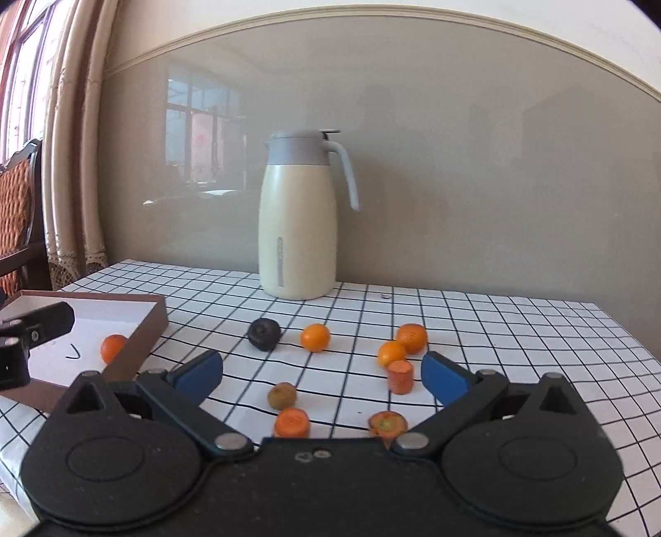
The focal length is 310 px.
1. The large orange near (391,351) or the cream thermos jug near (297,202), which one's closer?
large orange
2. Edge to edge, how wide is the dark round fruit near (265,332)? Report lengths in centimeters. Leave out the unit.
4.0
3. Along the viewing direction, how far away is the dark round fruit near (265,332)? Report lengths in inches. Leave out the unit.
14.2
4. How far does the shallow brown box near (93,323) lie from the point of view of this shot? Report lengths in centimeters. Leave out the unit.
37.0
